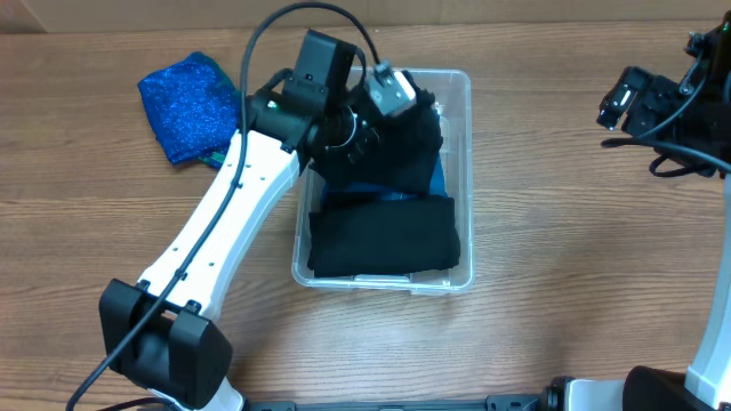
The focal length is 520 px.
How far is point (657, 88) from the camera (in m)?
0.536
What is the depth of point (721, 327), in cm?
40.2
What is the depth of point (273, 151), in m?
0.489
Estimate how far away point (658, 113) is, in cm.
53.9
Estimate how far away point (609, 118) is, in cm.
56.9
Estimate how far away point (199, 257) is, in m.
0.438
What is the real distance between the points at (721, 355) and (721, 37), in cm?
27.2
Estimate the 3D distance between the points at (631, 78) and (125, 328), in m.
0.547
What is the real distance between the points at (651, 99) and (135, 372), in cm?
56.5
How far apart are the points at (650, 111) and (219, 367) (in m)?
0.498
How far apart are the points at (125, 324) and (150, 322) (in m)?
0.058
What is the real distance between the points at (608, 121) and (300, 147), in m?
0.335
